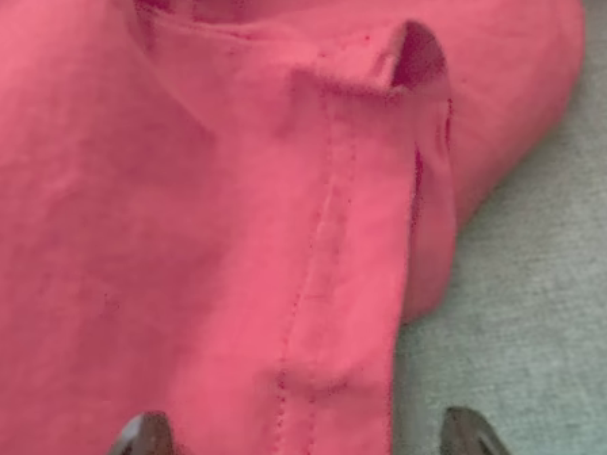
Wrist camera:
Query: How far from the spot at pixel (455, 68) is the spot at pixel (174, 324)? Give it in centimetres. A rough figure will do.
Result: It comes to 8 cm.
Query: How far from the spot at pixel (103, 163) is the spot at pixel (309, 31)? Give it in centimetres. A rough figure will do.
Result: It comes to 6 cm.
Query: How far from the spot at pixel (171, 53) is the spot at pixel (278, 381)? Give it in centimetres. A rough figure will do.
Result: It comes to 8 cm.
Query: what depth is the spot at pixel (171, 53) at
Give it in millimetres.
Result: Approximately 146 mm.
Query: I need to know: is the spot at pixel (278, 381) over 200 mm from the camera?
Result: No.
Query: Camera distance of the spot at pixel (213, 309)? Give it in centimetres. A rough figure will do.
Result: 12 cm from the camera.
